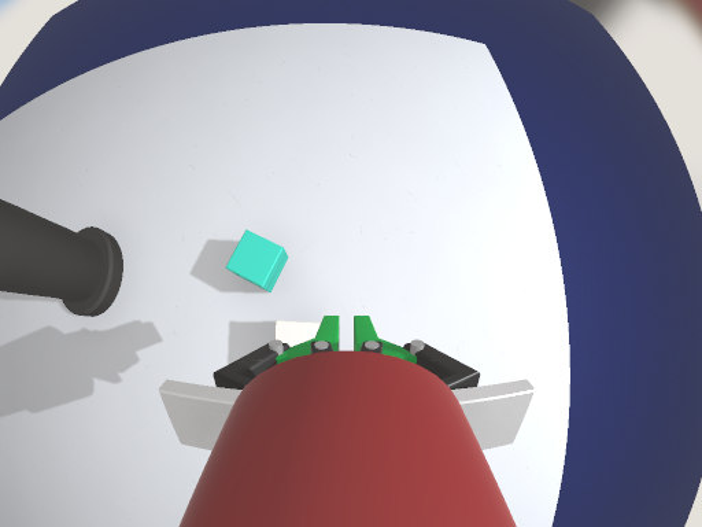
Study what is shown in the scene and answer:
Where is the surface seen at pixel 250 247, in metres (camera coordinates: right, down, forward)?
(-0.075, -0.012, 0.211)

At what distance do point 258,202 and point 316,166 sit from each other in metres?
0.063

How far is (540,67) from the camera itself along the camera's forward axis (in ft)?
5.494

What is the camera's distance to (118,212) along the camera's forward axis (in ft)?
0.789

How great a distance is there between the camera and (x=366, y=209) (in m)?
0.262

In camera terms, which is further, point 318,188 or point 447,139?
point 447,139

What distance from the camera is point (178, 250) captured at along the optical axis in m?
0.239

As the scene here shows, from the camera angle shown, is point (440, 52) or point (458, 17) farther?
point (458, 17)

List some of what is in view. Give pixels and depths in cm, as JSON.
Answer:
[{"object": "cube", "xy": [258, 261], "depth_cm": 21.0}]

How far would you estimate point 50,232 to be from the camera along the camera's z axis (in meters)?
0.141

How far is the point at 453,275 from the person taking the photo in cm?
25.5

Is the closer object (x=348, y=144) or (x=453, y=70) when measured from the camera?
(x=348, y=144)

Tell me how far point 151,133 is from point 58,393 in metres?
0.317

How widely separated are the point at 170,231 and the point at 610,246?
6.962ft

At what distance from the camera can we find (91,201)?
0.240 meters

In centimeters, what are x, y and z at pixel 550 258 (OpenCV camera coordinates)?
(21.5, -0.5, 26.9)

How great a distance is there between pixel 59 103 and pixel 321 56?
453 mm

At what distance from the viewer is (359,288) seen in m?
0.245
